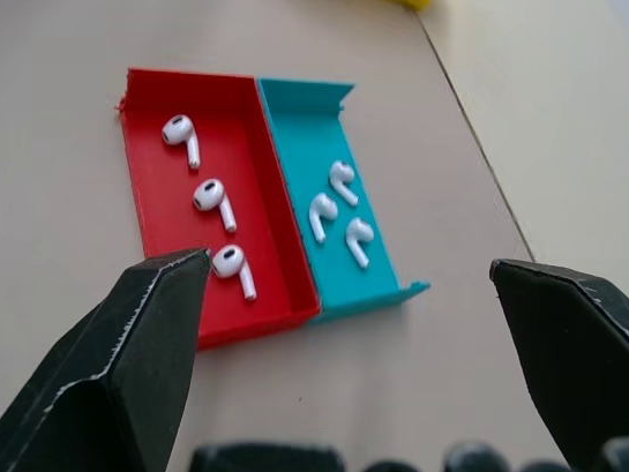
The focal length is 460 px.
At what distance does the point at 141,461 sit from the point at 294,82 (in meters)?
0.26

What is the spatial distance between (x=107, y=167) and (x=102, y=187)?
1.3cm

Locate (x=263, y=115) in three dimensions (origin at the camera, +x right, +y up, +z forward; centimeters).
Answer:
(-2.9, 7.0, 26.7)

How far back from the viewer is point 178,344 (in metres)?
0.08

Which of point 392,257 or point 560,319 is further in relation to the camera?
point 392,257

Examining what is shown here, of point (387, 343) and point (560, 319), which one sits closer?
point (560, 319)

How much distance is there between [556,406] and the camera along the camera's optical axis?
0.258 feet

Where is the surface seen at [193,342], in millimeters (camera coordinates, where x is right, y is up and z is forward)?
(-24, -21, 90)

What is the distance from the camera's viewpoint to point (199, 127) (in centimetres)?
27.7

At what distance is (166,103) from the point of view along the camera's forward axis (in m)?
0.27

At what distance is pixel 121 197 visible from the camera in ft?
0.80

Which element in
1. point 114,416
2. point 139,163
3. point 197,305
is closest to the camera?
point 114,416

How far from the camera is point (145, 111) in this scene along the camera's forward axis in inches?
10.42

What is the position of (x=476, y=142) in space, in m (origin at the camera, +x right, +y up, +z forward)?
(0.141, 0.082, 0.395)

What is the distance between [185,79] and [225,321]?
5.36 inches

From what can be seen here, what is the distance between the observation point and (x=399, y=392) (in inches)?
10.04

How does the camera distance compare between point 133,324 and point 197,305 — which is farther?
point 197,305

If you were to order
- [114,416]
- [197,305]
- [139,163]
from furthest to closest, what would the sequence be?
[139,163] > [197,305] > [114,416]

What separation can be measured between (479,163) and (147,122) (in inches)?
10.44

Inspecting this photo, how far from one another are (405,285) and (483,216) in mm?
110

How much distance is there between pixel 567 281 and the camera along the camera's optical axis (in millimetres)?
75

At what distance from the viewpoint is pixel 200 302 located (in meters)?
0.10

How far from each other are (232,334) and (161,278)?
0.15 metres
